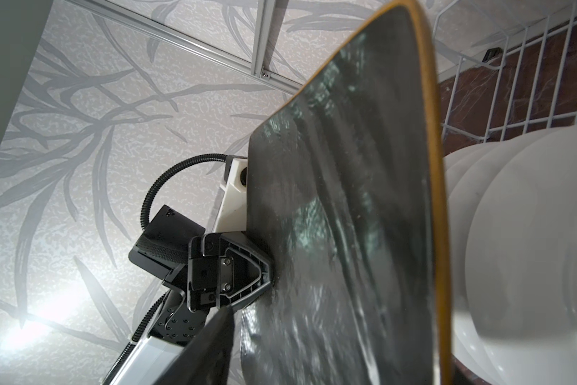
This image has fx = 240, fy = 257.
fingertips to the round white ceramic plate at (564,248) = 0.156 m
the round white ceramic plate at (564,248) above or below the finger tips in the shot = above
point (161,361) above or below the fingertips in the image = below
